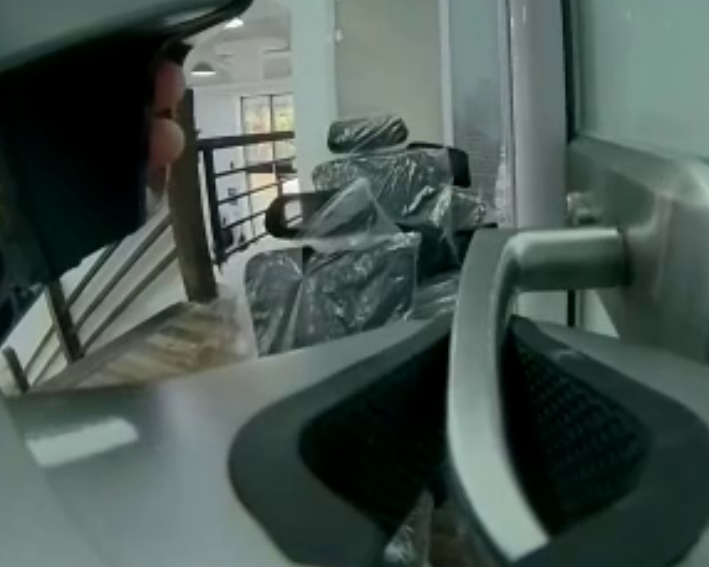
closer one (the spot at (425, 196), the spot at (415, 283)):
the spot at (415, 283)
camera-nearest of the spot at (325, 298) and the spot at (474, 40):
the spot at (325, 298)
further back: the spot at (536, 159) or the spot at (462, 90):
the spot at (462, 90)
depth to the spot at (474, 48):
2.35 m
